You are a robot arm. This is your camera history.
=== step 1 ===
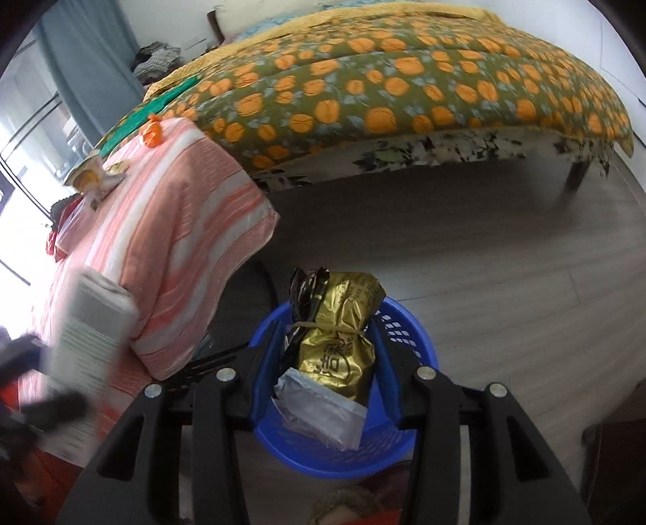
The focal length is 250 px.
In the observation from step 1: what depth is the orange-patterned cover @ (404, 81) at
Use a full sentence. Along the camera's viewing axis, the orange-patterned cover @ (404, 81) is 32.0 cm out.
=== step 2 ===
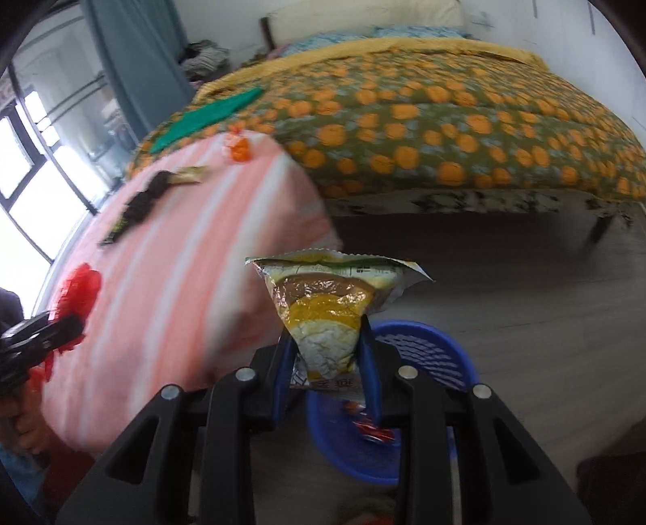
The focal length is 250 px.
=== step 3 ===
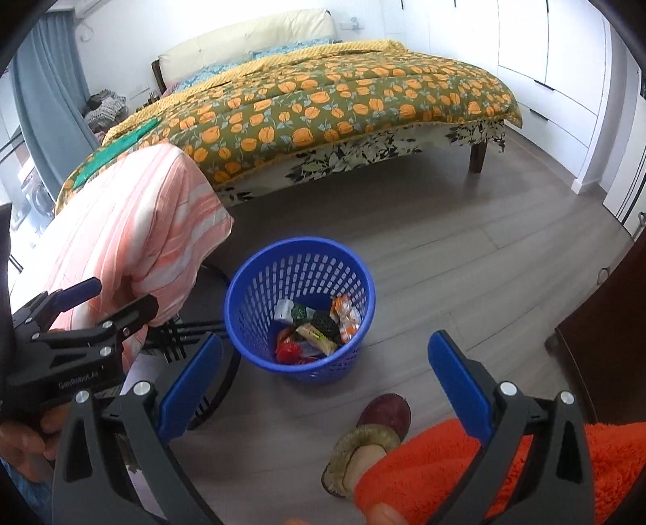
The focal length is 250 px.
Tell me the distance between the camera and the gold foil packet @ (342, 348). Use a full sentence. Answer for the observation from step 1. The estimated depth of the gold foil packet @ (342, 348) from the camera is 9.8 cm.
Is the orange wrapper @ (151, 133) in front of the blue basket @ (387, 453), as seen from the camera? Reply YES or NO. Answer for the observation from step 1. NO
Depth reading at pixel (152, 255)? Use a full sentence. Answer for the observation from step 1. The z-distance from the camera to pixel (152, 255) is 19.4 cm.
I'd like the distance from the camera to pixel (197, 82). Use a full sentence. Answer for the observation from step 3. The distance between the lens and pixel (197, 82) is 141.3 cm.
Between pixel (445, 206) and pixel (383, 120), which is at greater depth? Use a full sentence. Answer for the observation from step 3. Measured from the camera, the farther of pixel (445, 206) and pixel (383, 120) is pixel (445, 206).
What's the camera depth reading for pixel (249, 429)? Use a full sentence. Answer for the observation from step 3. The depth of pixel (249, 429) is 48.3 cm.
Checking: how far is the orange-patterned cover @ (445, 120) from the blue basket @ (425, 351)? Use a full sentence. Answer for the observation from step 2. The real-world distance between the orange-patterned cover @ (445, 120) and the blue basket @ (425, 351) is approximately 43.2 cm.
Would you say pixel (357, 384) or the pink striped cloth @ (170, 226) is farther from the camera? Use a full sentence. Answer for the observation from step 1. Between pixel (357, 384) and the pink striped cloth @ (170, 226), the one lying at greater depth is the pink striped cloth @ (170, 226).
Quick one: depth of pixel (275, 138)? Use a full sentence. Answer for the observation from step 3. The z-distance from the camera to pixel (275, 138) is 54.3 cm.
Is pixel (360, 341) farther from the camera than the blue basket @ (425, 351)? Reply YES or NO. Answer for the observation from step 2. NO
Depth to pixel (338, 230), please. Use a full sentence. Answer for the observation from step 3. From the lens, pixel (338, 230) is about 82.1 cm away.
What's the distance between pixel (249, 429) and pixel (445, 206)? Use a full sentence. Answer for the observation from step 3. Measured point to point, pixel (249, 429) and pixel (445, 206) are 94.7 cm apart.
